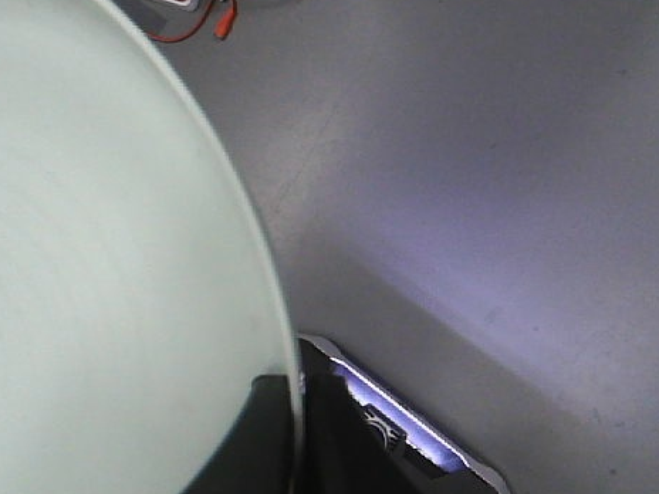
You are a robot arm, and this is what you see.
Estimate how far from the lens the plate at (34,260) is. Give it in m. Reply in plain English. The plate at (34,260) sits 0.142 m from the camera.
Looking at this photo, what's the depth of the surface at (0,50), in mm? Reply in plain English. From the lens, the surface at (0,50) is about 138 mm away.
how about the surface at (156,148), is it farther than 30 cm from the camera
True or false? False
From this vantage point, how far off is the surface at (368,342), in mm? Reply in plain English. The distance from the camera to the surface at (368,342) is 1122 mm.
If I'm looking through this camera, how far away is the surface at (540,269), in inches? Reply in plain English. The estimated depth of the surface at (540,269) from the camera is 41.5 in.
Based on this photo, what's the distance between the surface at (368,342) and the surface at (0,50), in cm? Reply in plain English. The Euclidean distance from the surface at (368,342) to the surface at (0,50) measures 101.0 cm.
